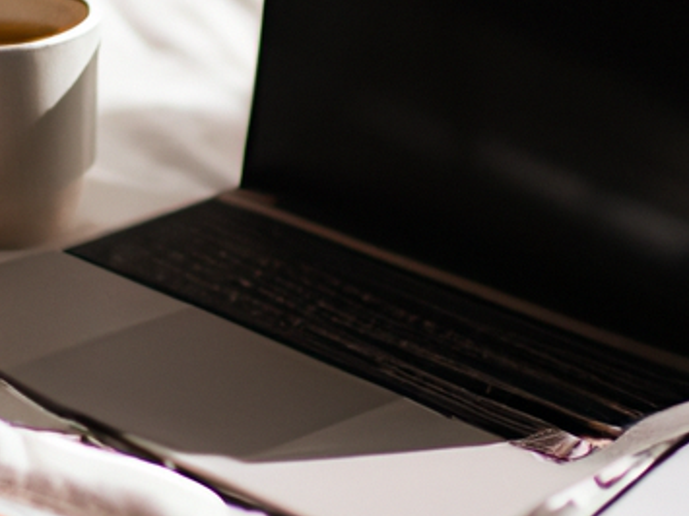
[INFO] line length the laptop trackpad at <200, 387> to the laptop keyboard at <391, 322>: 9 centimeters
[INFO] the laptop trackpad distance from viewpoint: 64 centimeters
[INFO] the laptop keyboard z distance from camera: 69 centimeters
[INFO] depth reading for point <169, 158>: 88 centimeters
